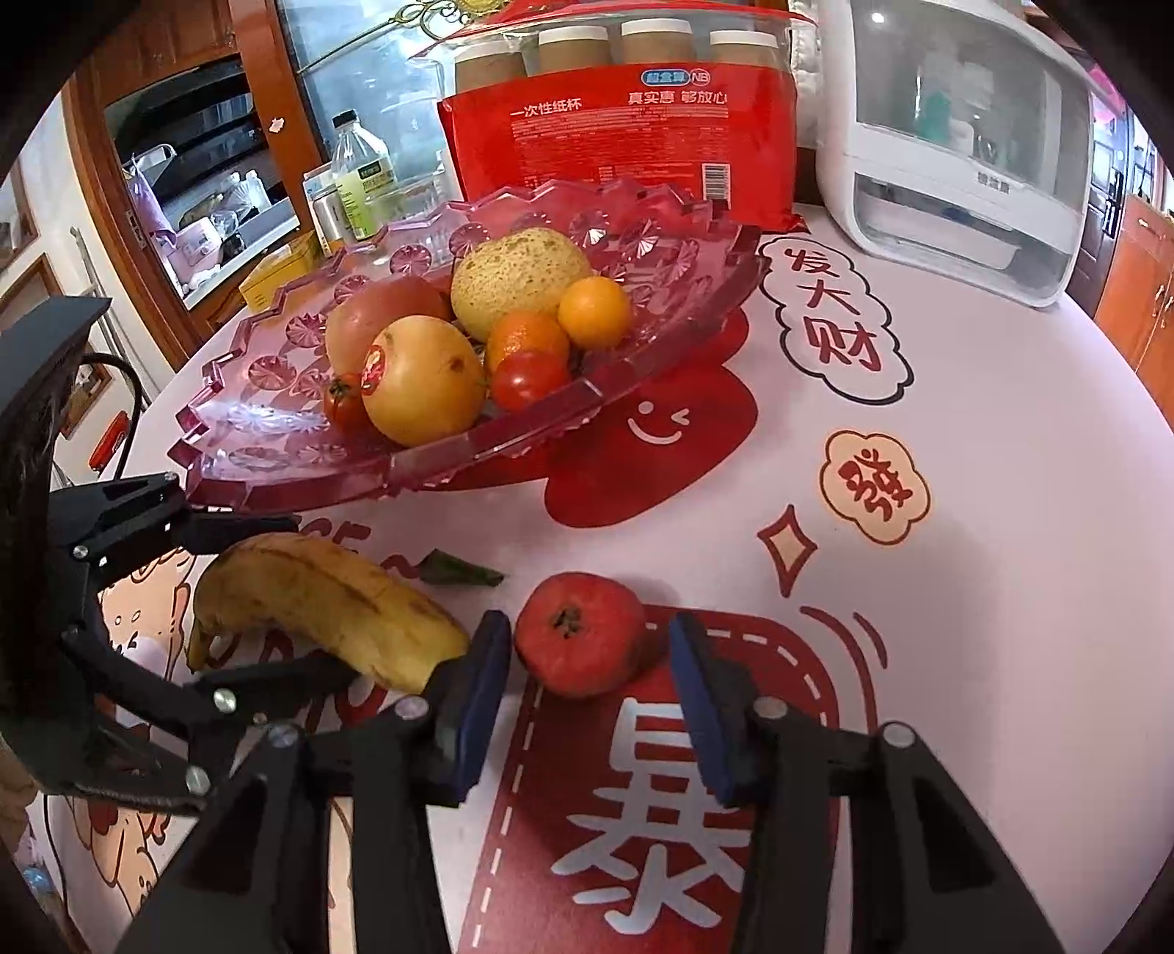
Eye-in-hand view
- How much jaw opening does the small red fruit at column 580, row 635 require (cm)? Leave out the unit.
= 3.4
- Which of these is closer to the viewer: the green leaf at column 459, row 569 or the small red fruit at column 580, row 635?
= small red fruit
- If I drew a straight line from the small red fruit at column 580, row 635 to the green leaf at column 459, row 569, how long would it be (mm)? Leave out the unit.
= 65
